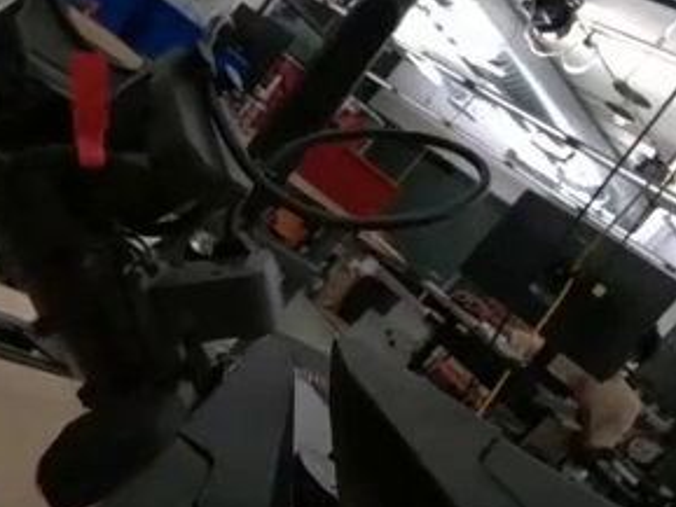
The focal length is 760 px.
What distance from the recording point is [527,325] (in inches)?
104.86

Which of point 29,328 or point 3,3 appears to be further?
point 29,328

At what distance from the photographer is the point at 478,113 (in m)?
5.34

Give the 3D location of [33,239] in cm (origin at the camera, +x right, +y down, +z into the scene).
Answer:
(-14.3, -0.6, 34.1)

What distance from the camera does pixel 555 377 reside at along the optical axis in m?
2.64

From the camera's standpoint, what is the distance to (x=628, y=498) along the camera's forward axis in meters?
2.58

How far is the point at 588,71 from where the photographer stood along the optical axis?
16.575 feet

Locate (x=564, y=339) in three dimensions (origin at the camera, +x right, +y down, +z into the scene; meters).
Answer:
(0.711, 0.276, 2.559)

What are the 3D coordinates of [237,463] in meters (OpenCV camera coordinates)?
(-0.009, 0.019, 0.069)

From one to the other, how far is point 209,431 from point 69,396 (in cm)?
50.1

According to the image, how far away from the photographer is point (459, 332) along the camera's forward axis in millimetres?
2955

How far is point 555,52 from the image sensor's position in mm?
5055

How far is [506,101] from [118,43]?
10.880 feet

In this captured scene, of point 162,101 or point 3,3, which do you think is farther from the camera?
point 3,3

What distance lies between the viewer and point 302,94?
1913 mm

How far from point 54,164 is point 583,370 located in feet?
7.84

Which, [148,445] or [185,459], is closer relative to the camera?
[185,459]

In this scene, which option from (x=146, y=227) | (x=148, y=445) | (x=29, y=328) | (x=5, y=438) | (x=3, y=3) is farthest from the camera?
(x=29, y=328)

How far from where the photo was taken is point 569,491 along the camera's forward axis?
0.221ft

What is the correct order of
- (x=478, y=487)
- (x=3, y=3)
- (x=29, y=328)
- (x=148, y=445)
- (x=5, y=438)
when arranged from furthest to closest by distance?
1. (x=29, y=328)
2. (x=5, y=438)
3. (x=3, y=3)
4. (x=148, y=445)
5. (x=478, y=487)

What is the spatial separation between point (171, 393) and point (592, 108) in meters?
5.35

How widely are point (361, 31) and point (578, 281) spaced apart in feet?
3.85

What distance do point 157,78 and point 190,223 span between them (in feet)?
0.23
